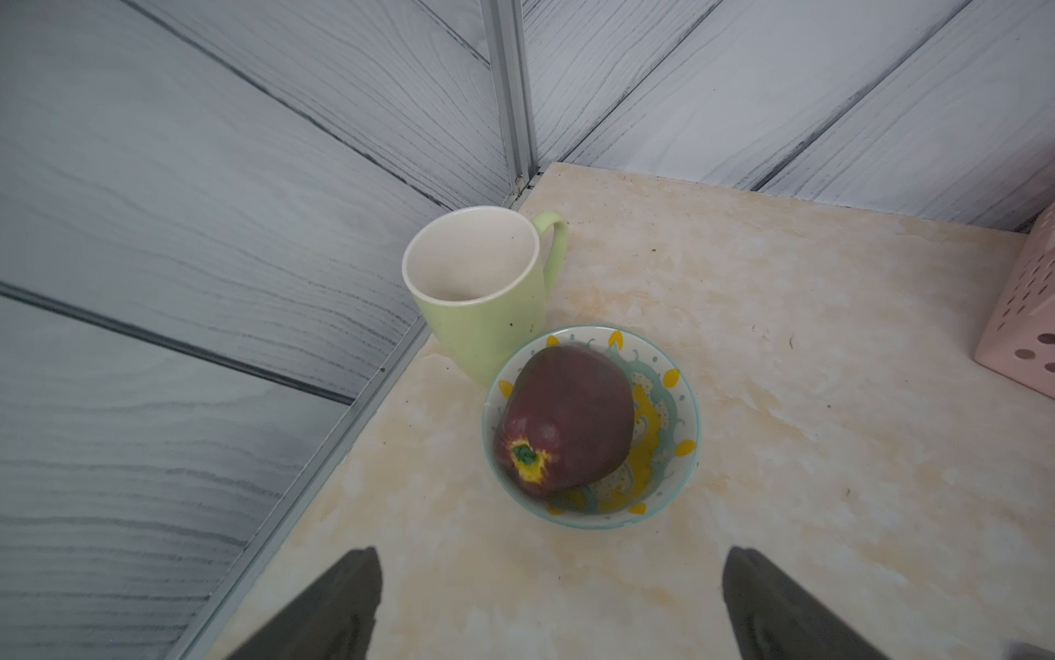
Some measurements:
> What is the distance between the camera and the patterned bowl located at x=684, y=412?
19.8 cm
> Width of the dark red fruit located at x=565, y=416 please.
6.7 cm
